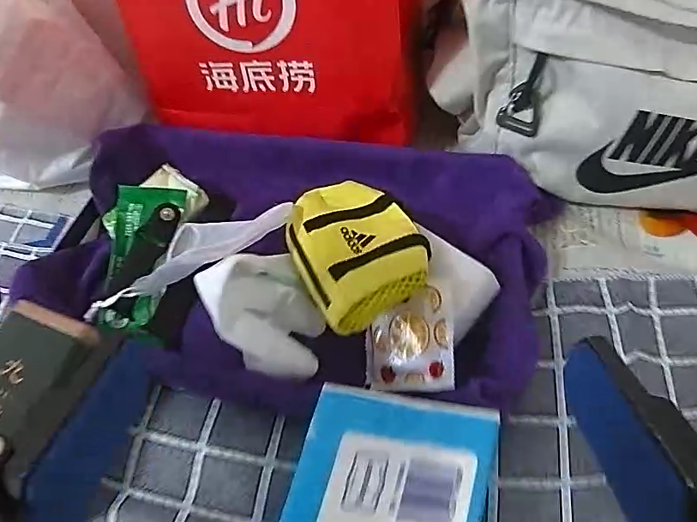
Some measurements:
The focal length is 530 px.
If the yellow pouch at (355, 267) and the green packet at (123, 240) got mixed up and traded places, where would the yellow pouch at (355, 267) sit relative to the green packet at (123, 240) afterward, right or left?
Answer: left
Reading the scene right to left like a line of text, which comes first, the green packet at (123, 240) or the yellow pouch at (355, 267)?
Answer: the yellow pouch
